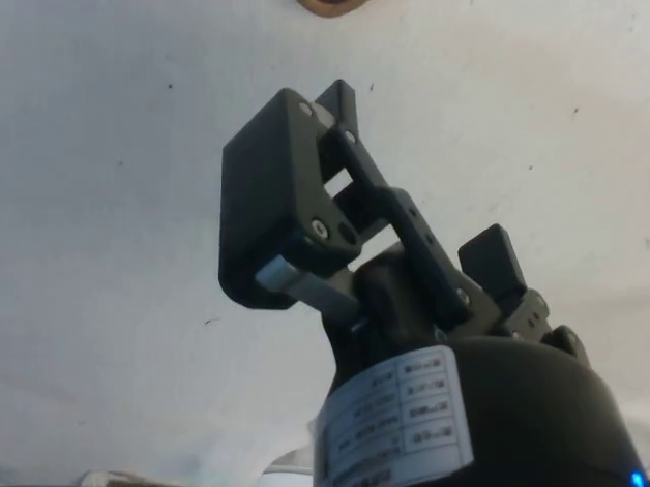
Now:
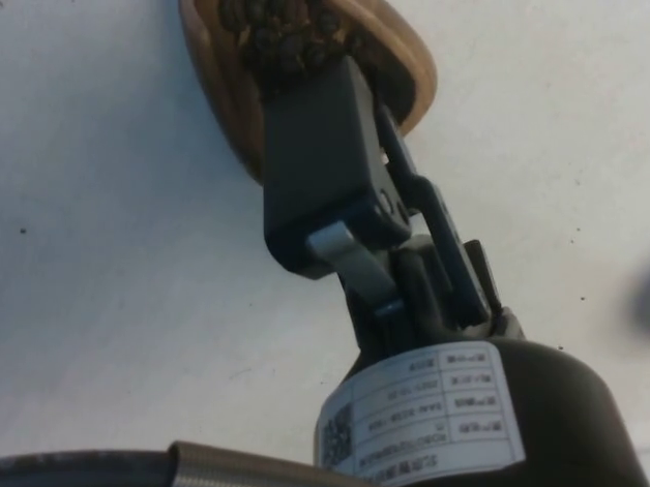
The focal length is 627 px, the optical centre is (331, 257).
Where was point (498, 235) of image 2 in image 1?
[547, 40]
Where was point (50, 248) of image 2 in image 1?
[184, 106]
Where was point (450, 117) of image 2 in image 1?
out of view
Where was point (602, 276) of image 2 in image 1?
out of view
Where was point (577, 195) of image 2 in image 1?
out of view
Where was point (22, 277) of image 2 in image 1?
[172, 132]
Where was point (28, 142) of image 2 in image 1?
[150, 23]
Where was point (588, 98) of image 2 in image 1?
out of view
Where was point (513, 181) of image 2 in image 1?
out of view
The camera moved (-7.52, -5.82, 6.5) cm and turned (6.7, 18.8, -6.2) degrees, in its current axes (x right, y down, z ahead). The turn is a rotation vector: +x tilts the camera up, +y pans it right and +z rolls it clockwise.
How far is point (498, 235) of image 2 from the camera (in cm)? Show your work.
In image 1: (547, 40)
Lens distortion: small
With the camera's turn undone = (547, 40) rotated by (-6.7, -18.8, 6.2) degrees = (347, 141)
Parallax in x = 347 − 498 = -151 px
Pixels from centre = 347 − 331 = 16 px
Depth = (focal length × move right − pixels from centre × move ahead) / parallax = (627 × (-7.52) − 16 × 6.5) / (-151) = (-4715.04 − 104) / (-151) = -4819.04 / (-151) = 31.9 cm
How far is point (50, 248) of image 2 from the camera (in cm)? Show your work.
In image 1: (184, 106)
Lens distortion: small
With the camera's turn undone = (184, 106) rotated by (-6.7, -18.8, 6.2) degrees = (-37, 138)
Parallax in y = 138 − 248 = -110 px
Pixels from centre = 138 − 257 = -119 px
Depth = (focal length × move down − pixels from centre × move ahead) / parallax = (627 × (-5.82) − (-119) × 6.5) / (-110) = (-3649.14 − (-773.5)) / (-110) = -2875.64 / (-110) = 26.1 cm
